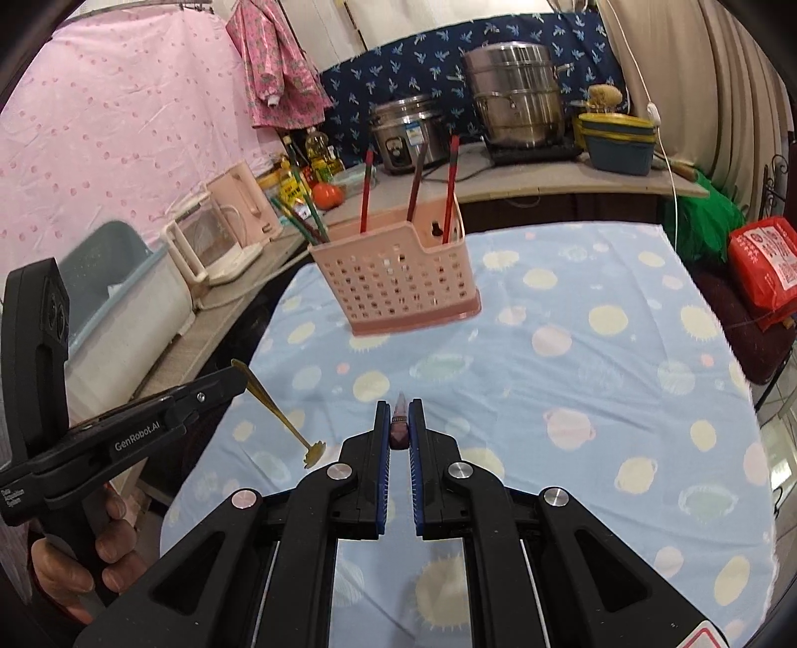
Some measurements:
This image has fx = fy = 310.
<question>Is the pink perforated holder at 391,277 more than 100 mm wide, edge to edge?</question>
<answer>Yes</answer>
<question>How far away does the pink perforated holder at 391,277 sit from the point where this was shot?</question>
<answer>0.365 m</answer>
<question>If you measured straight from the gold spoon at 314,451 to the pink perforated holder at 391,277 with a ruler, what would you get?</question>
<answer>0.219 m</answer>
